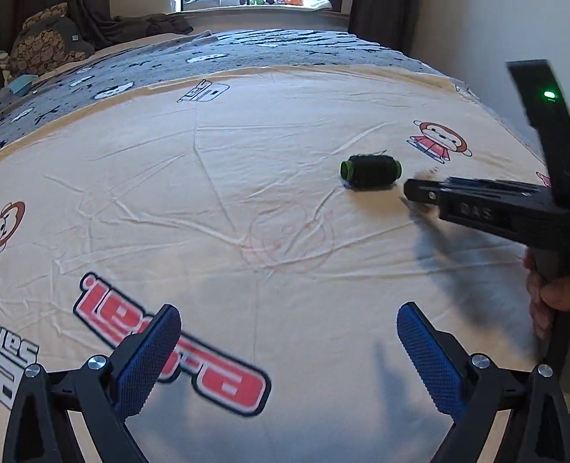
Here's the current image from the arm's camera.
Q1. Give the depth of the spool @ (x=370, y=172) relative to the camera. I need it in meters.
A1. It's 0.213 m away.

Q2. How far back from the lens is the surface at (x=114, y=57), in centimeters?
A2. 69.9 cm or so.

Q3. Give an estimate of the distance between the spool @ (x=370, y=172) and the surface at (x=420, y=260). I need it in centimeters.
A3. Approximately 8.5 cm.

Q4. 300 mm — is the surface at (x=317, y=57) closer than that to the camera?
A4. nope

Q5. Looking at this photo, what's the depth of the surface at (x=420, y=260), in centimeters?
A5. That's 17.4 cm.

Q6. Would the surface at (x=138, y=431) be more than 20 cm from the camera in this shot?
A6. nope

